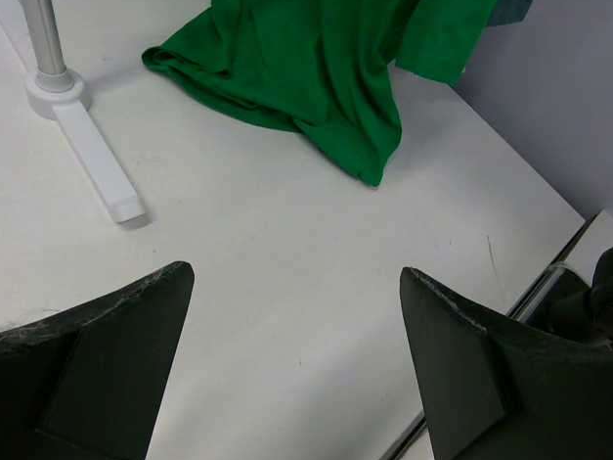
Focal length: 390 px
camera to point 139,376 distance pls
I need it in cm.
10.7

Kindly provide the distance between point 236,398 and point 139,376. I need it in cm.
24.7

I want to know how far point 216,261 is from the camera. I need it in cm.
38.9

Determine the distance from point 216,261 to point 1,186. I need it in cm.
21.2

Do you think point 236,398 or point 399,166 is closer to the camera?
point 236,398

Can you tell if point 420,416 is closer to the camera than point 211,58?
Yes.

